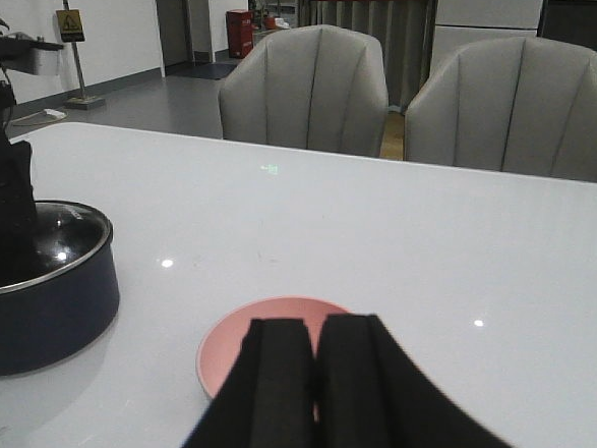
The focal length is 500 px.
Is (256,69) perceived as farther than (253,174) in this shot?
Yes

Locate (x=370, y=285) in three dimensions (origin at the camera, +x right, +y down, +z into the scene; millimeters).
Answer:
(80, 68, 553)

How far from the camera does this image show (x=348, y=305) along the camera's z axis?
1.703 ft

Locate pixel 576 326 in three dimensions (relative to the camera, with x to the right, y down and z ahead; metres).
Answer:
(0.270, 0.099, 0.491)

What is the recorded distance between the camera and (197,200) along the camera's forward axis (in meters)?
0.76

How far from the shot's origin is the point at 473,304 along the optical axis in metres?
0.52

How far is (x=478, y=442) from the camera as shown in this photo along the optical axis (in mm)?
69

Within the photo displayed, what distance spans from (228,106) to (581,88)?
878 millimetres

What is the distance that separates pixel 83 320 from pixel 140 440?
128 millimetres

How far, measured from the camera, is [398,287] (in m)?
0.55

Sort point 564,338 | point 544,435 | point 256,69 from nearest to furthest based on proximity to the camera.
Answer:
point 544,435 < point 564,338 < point 256,69

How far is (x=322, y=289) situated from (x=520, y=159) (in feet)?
2.91

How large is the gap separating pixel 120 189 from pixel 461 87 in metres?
0.86

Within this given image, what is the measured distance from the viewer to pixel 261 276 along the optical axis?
57.0cm

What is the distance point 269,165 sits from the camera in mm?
891

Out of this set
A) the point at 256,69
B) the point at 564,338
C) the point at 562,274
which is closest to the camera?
the point at 564,338

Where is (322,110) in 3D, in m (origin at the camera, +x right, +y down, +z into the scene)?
(0.070, -0.323, 1.422)

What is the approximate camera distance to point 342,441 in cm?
7.7

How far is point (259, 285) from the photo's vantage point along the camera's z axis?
1.814ft

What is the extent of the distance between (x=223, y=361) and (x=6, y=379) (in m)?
0.19

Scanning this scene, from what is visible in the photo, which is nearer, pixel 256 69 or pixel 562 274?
pixel 562 274

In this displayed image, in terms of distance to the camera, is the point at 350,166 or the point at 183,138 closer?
the point at 350,166

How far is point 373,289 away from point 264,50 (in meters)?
1.06
